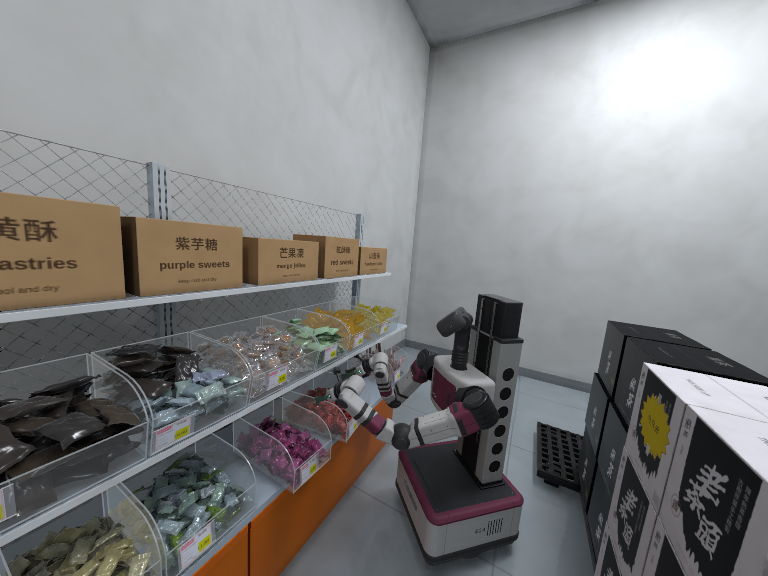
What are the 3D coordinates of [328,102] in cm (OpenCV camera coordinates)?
(-35.1, -117.4, 176.0)

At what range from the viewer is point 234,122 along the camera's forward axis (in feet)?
4.15

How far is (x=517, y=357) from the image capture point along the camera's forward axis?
1.09m

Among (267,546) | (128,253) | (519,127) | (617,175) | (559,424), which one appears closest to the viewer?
(128,253)

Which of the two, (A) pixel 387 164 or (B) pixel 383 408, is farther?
(A) pixel 387 164

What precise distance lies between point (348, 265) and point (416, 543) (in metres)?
1.25

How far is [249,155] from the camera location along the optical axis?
1348 millimetres

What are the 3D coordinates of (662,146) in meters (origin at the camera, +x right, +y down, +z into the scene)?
(2.176, -1.106, 2.174)

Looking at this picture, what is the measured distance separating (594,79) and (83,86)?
10.711 feet

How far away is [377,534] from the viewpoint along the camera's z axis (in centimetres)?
116.6

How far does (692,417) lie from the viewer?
1.856ft

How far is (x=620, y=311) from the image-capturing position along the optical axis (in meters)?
2.39

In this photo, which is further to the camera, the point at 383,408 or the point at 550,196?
the point at 550,196

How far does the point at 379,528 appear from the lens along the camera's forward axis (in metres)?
1.19

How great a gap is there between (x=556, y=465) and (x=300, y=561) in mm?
1352

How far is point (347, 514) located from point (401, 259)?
2.25 meters

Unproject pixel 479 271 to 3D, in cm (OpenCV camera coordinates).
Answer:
(100.2, -17.3, 292.0)

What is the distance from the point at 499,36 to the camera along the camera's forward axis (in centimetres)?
262.9

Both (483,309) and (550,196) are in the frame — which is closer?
(483,309)

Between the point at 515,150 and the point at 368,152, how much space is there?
1.47 meters

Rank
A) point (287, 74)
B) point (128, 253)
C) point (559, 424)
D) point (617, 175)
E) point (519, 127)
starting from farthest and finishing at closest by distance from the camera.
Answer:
1. point (519, 127)
2. point (617, 175)
3. point (559, 424)
4. point (287, 74)
5. point (128, 253)

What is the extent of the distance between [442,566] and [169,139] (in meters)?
1.94

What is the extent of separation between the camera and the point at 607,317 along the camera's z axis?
244.1cm
